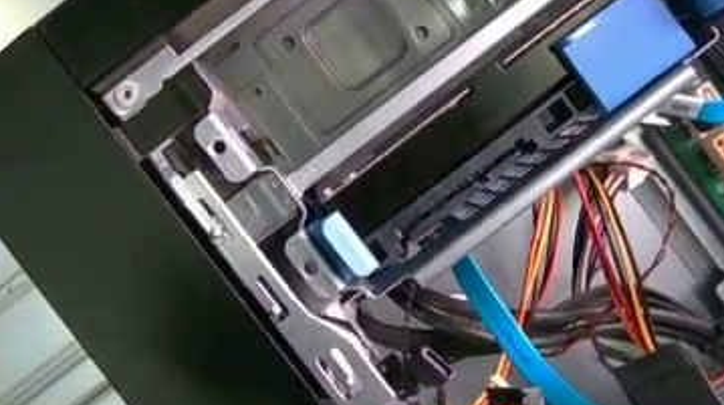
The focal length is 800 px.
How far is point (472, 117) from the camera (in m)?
0.197
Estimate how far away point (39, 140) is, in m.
0.179
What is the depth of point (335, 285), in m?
0.193
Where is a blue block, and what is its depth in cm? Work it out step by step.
Position in the image: (632, 43)
Endpoints: (582, 80), (673, 14)
Size in the image = √((673 − 582)² + (80 − 14)²) = 112 px
True size ≈ 2.7 cm
Distance = focal length × true size ÷ size in the image = 800 × 2.7 ÷ 112 = 19.3 cm
